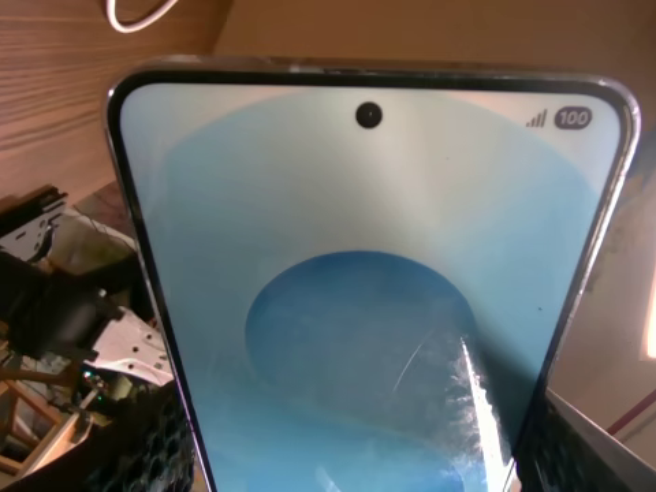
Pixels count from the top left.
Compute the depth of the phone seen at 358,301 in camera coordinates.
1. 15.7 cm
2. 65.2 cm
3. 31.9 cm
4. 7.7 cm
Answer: 4
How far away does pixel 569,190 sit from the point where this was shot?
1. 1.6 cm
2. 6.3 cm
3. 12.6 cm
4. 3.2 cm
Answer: 2
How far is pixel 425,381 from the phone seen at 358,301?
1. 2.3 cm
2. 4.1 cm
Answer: 1
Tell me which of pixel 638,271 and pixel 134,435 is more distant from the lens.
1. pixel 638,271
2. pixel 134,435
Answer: 1
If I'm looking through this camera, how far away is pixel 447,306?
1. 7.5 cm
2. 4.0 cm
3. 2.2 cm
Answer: 1
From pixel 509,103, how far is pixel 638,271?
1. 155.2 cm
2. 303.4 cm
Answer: 2
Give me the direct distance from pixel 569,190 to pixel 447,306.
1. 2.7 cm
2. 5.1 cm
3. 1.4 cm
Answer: 1
